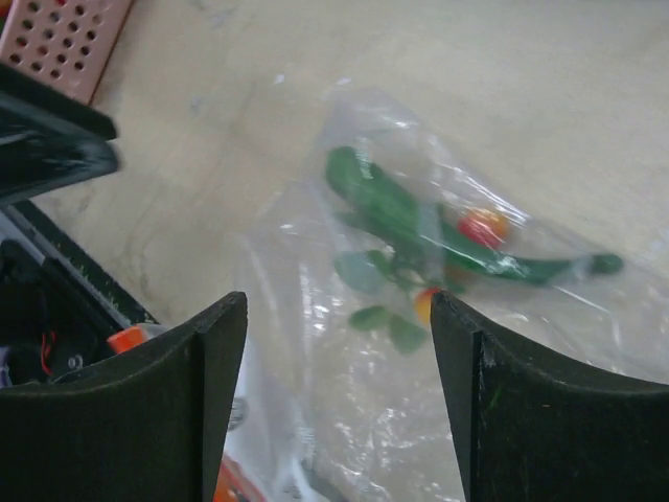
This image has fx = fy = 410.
In the picture, would the pink perforated basket at 59,41 be moved right or left to get to the green leaf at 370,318?
a. left
b. right
=> b
Which direction in the image, down or up, should the green leaf be moved toward the pink perforated basket at 59,41?
a. down
b. up
=> b
